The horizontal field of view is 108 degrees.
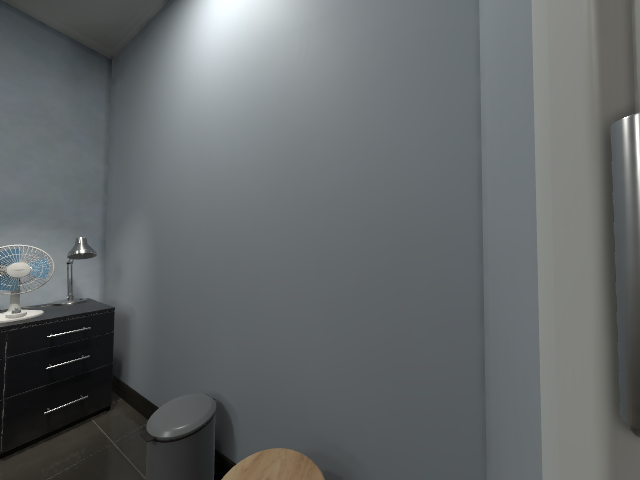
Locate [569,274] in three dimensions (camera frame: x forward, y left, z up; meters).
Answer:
(0.090, -0.097, -0.013)

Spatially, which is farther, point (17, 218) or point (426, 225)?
point (17, 218)

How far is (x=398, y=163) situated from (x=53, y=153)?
2.35m

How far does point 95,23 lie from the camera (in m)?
1.62

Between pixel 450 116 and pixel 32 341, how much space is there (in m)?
2.13

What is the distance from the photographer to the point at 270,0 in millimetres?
1001

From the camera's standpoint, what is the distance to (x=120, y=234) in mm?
1739

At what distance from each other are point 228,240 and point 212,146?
49.9 cm

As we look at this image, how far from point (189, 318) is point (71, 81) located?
6.643 feet

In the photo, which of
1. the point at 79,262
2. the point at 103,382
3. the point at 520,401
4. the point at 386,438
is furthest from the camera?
the point at 79,262

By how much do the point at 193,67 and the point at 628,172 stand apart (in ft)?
5.70

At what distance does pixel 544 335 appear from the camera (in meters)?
0.11

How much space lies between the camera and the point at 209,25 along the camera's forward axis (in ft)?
4.03

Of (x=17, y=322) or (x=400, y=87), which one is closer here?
(x=400, y=87)

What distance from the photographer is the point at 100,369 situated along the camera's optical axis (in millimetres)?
1445

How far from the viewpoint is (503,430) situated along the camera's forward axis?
0.33 metres

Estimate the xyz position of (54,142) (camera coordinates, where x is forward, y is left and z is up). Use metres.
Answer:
(1.653, 1.884, 0.692)

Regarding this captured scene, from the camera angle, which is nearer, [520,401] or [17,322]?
[520,401]

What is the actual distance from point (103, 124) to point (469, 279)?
106.15 inches

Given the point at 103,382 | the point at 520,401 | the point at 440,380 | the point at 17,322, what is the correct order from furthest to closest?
the point at 103,382 > the point at 17,322 > the point at 440,380 > the point at 520,401

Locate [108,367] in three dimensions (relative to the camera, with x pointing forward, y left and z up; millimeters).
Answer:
(1478, 1342, -809)

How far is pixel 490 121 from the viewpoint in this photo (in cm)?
41.9

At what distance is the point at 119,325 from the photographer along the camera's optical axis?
66.95 inches
